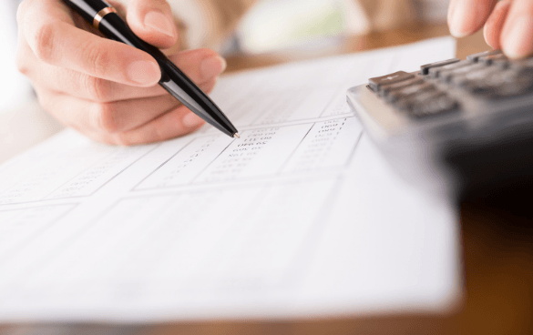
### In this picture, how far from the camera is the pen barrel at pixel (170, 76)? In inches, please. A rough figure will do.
7 in

